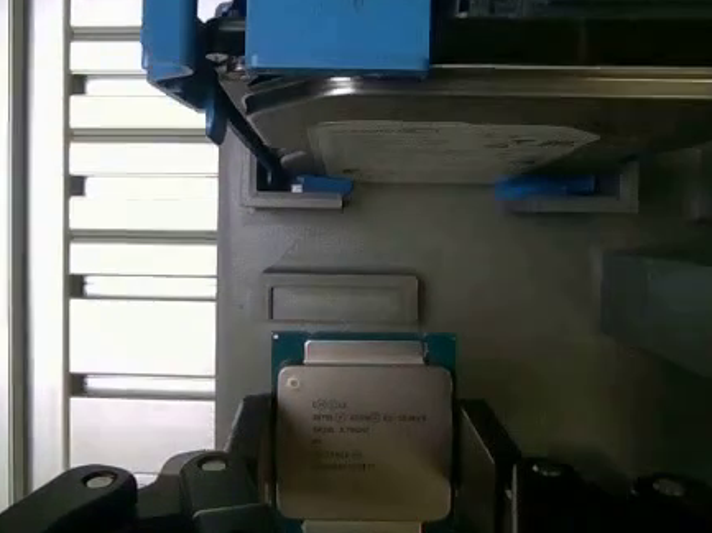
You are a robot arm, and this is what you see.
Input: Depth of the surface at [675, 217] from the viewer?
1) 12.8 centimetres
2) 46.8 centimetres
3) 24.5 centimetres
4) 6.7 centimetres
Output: 3
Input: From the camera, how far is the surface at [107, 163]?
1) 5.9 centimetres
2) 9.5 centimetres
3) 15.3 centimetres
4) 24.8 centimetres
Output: 4
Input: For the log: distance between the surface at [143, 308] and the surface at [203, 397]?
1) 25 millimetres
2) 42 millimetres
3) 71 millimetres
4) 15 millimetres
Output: 2
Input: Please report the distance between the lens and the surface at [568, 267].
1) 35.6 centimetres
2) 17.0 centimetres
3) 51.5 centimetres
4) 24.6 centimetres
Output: 4
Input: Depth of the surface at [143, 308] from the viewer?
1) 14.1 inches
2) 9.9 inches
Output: 2
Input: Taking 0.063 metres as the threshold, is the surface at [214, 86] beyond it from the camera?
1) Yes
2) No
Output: 1
